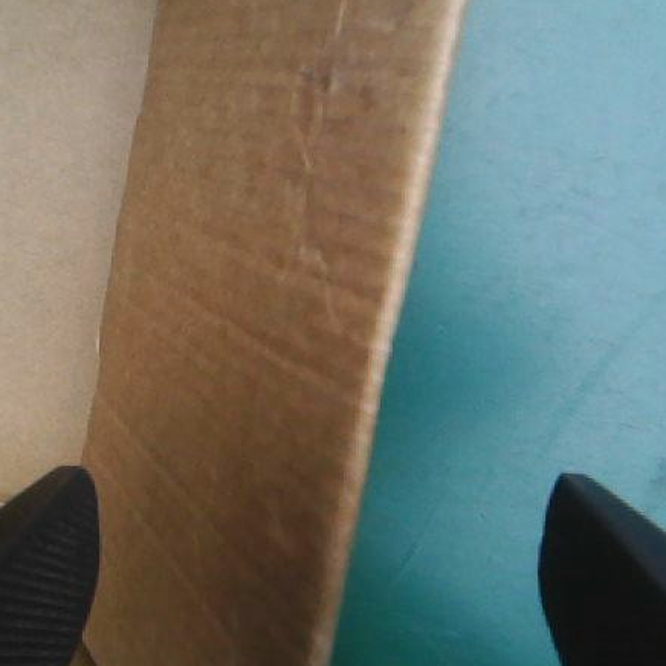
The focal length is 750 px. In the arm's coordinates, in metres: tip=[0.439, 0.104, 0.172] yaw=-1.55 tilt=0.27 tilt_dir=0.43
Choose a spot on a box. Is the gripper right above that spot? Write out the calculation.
Box: pixel (28, 371)
Where the gripper would land: (321, 523)
Error right in the image: about -0.096 m
Error up in the image: about 0.005 m
Image right, in the arm's axes = (cos(yaw), sin(yaw)) = (cos(-1.55), sin(-1.55)) = (0.021, -1.000)
Image up, in the arm's axes = (-sin(yaw), cos(yaw)) = (1.000, 0.021)
Move = error right * image right + error up * image up = -0.096 * (0.021, -1.000) + 0.005 * (1.000, 0.021) = (0.003, 0.096) m
New position = tip + move = (0.439, 0.104) + (0.003, 0.096) = (0.442, 0.200) m
Distance to move = sqrt(0.003^2 + 0.096^2) = 0.096 m
Lined up (within 0.02 m)? 0.096 >= 0.02, so no
